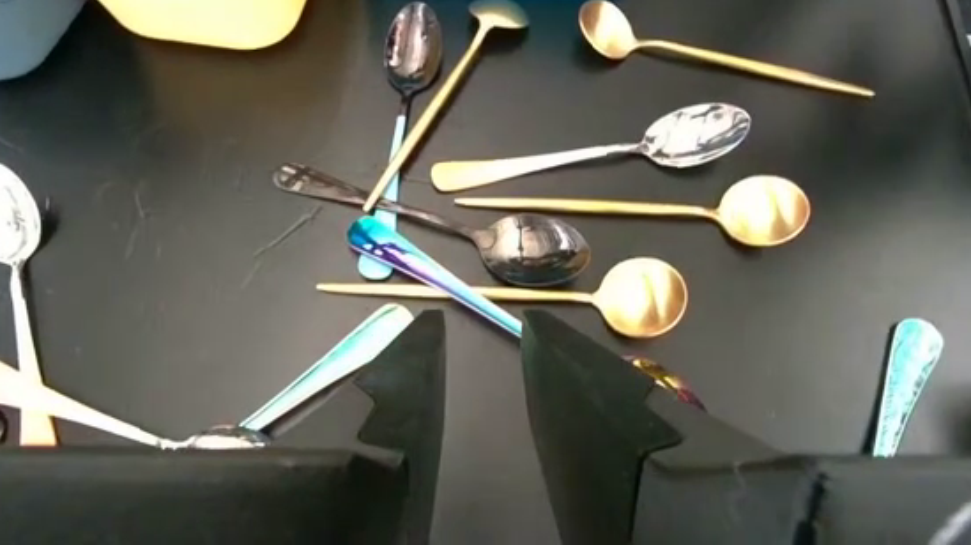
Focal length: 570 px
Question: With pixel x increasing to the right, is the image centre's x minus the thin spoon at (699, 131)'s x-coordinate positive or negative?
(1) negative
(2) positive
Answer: 1

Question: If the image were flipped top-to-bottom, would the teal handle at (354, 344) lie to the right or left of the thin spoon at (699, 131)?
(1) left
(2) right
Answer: 1

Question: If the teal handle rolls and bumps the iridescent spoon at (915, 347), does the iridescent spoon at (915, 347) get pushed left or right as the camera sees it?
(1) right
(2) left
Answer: 1

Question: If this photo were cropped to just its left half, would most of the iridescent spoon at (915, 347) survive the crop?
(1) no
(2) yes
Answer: 1

